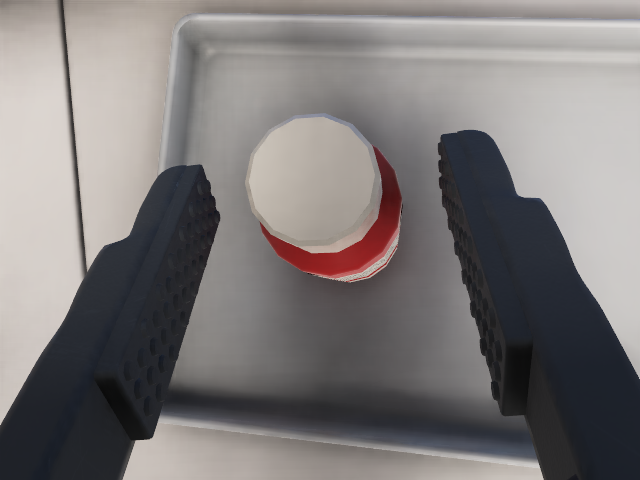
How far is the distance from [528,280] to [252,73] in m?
0.157

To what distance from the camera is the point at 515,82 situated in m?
0.196

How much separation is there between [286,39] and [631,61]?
0.120 metres

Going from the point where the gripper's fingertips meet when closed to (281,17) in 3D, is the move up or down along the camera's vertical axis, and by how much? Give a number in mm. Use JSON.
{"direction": "up", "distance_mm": 56}

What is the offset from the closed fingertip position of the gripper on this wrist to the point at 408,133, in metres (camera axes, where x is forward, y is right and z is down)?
(0.066, 0.031, -0.019)

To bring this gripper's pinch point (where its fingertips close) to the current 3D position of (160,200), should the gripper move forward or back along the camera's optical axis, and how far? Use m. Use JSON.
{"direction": "back", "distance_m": 0.021}

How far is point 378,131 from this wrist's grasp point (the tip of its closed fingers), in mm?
73

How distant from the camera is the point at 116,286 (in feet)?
0.299

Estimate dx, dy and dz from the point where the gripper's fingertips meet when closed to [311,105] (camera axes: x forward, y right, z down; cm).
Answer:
(7.1, -0.4, -3.0)

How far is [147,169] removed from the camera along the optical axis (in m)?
0.214

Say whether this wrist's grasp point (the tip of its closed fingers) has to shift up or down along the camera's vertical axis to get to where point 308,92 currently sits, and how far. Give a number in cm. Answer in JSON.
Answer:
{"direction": "up", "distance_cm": 3.5}

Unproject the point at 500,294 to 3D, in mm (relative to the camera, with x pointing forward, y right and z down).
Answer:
(77, 25, 8)

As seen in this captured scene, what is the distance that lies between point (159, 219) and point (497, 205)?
6.2 cm

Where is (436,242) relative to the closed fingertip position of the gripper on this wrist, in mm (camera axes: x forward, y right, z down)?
(61, 40, 20)

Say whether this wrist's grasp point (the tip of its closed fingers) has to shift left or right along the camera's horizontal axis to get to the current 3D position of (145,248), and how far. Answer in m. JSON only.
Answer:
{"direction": "left", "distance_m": 0.032}

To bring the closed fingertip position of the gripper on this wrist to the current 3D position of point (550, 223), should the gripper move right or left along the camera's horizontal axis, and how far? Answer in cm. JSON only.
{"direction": "right", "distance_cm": 3.5}

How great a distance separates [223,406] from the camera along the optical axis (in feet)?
0.644

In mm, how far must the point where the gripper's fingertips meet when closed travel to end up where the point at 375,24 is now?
77

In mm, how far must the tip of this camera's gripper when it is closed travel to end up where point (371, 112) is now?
75

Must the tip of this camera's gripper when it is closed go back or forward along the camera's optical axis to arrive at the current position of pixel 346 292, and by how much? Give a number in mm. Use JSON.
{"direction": "forward", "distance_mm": 63}
